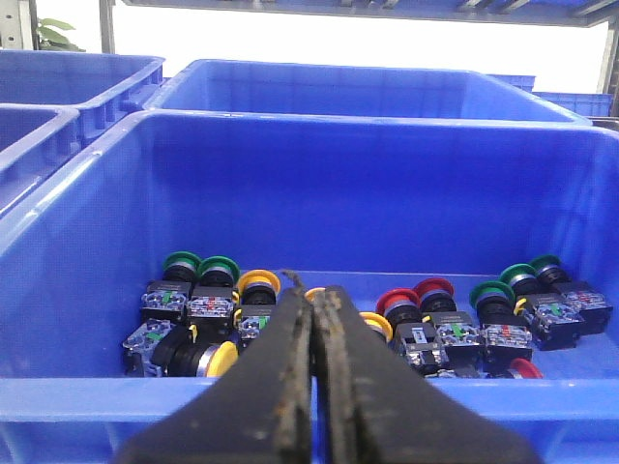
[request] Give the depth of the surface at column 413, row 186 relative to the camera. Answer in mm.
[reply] I'd say 443mm.
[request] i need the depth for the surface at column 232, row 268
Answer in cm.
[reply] Roughly 43.1cm.
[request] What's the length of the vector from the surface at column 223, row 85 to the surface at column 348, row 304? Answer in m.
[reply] Approximately 0.644m.
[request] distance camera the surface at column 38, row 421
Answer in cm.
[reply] About 14.7cm from the camera.
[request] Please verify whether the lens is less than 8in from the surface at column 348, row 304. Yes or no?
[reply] yes
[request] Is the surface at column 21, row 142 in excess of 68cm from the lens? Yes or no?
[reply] no
